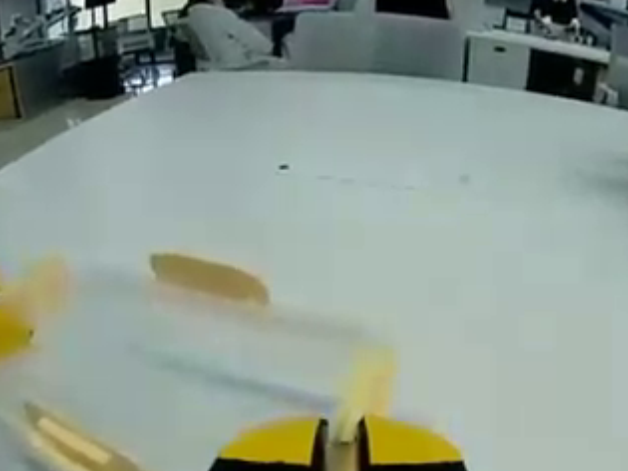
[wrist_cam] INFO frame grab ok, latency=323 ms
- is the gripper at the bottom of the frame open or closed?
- closed or nearly closed
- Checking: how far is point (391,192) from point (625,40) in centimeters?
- 189.4 centimeters
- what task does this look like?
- some kind of tabletop manipulation, too blurry to say more
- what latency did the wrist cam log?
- 323 ms
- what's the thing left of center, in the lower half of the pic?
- It's a tan-brown, elongated piece with rounded ends, but I can't tell exactly what it is.
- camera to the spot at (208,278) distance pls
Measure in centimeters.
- 17.4 centimeters
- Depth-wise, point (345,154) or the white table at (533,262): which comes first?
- the white table at (533,262)
